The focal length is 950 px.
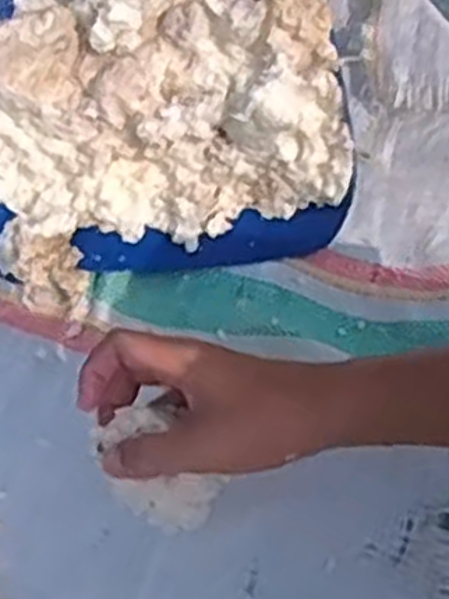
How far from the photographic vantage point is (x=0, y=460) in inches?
27.30

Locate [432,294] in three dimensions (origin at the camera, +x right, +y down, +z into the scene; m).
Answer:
(0.146, -0.004, 0.668)

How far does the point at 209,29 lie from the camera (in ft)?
2.243

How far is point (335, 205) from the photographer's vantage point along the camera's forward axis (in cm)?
69.6

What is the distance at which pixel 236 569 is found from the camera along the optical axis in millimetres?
643

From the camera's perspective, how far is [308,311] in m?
0.699

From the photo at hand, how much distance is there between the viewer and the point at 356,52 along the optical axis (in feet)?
2.463

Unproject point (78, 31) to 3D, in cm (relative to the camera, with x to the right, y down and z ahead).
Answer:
(-11.6, -21.3, 74.2)

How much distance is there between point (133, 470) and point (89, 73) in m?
0.321

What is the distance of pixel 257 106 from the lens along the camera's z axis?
0.654 metres

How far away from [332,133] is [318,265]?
100mm

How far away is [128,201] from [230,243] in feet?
0.277

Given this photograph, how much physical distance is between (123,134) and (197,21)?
0.102m

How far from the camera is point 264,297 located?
70.2cm

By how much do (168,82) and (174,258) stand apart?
0.133 metres

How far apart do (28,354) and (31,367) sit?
0.045 feet

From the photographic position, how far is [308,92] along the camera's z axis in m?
0.660

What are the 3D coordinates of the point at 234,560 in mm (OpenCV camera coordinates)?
(7, 166, 646)
